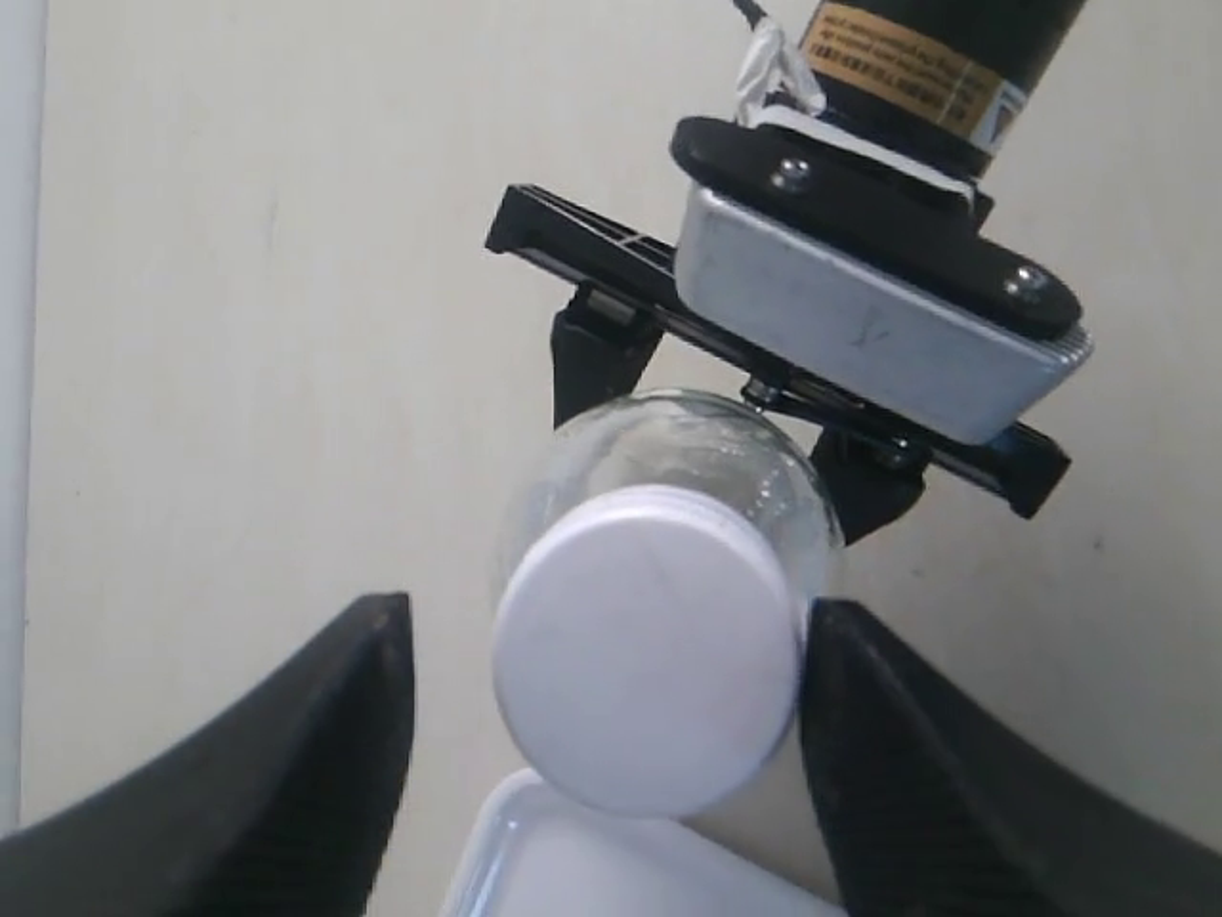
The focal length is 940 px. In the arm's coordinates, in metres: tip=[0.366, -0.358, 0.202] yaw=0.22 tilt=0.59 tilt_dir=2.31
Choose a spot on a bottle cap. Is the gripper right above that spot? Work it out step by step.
Bottle cap: at (646, 669)
Going straight down, the gripper lands at: (620, 666)
Error right in the picture ≈ 0.004 m
Error up in the picture ≈ 0.000 m
Picture right, in the arm's axes = (cos(yaw), sin(yaw)) = (cos(0.22), sin(0.22)) = (0.976, 0.218)
Picture up, in the arm's axes = (-sin(yaw), cos(yaw)) = (-0.218, 0.976)
Move = error right × picture right + error up × picture up = 0.004 × (0.976, 0.218) + 0.000 × (-0.218, 0.976) = (0.004, 0.001) m
Target = tip + move = (0.366, -0.358) + (0.004, 0.001) = (0.370, -0.357) m
Distance to move = √(0.004² + 0.001²) = 0.004 m
Lined up (within 0.02 m)? 0.004 < 0.02, so yes
